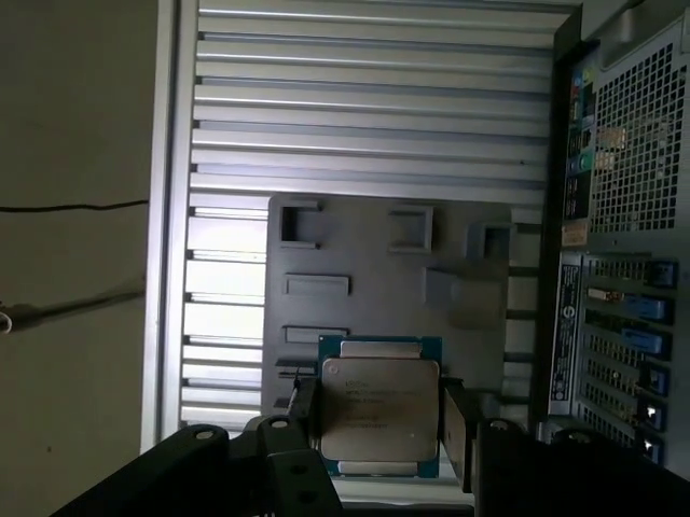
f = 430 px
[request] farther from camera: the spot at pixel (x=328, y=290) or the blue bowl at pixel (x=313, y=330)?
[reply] There isn't a blue bowl in this view.
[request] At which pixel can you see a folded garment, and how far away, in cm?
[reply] No folded garment in view, so I can't say.
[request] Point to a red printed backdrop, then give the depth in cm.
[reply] The camera can't see the red printed backdrop from here.
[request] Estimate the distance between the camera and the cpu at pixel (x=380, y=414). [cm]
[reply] 15.5 centimetres
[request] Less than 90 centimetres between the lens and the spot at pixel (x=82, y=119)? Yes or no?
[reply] no
